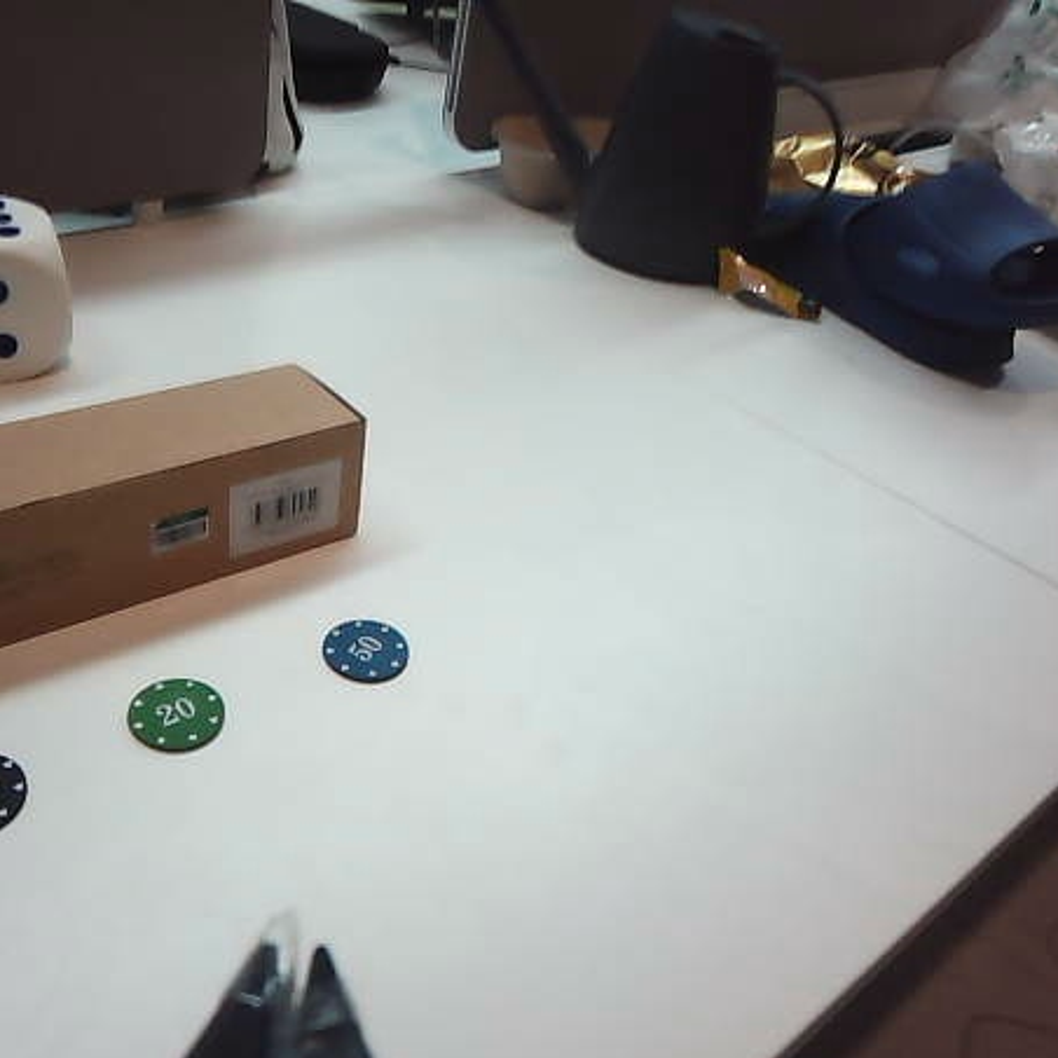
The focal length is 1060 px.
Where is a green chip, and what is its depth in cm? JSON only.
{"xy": [176, 715], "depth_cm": 42.8}
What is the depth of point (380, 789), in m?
0.411
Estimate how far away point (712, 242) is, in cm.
82.7
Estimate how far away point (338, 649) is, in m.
0.468
